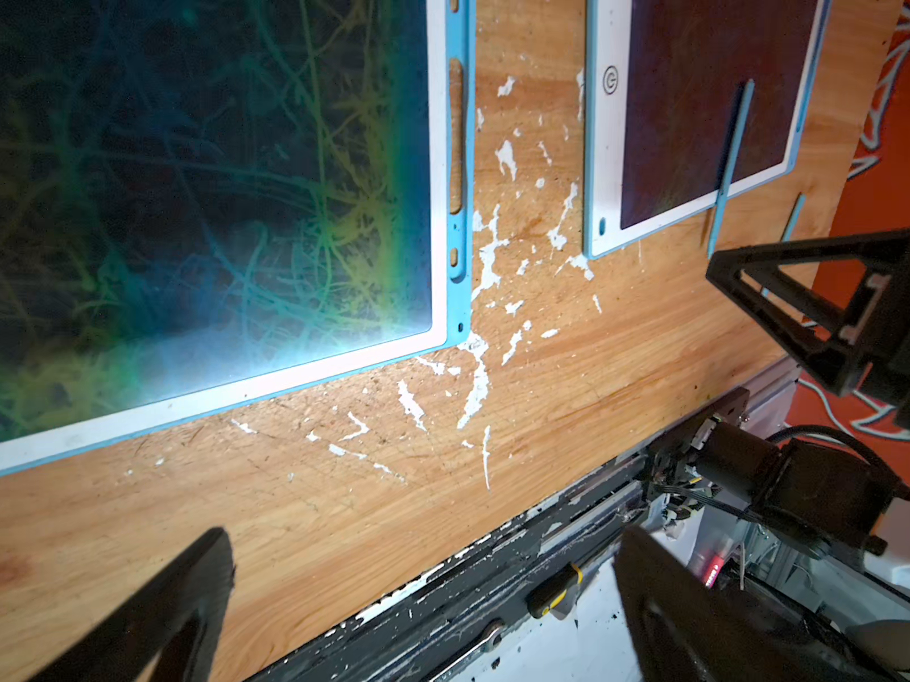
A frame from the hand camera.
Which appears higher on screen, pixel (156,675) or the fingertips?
the fingertips
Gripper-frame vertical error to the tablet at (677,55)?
4.9 inches up
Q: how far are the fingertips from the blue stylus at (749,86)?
14.7 inches
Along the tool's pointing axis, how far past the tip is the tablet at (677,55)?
8.6 inches
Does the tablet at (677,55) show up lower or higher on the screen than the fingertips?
higher
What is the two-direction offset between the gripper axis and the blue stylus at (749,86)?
9.5 inches right, then 4.4 inches up
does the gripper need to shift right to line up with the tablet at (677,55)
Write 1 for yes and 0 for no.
1
